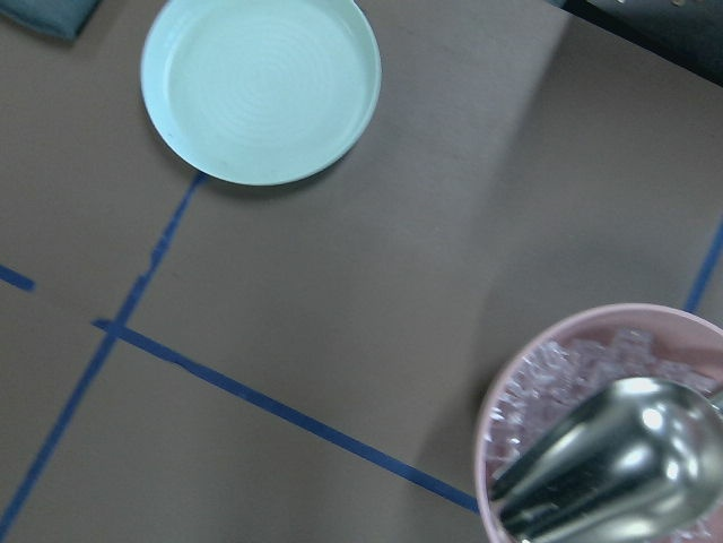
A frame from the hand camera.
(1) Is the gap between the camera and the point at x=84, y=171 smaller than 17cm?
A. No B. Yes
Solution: A.
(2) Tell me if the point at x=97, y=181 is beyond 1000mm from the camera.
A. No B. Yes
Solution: A.
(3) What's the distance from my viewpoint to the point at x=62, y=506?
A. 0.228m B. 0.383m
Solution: B.
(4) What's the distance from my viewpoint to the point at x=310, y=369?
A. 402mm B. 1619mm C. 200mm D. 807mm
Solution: A.
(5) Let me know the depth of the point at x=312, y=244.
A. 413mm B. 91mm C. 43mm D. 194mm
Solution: A.
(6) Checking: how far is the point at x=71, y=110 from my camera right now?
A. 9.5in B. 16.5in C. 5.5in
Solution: B.
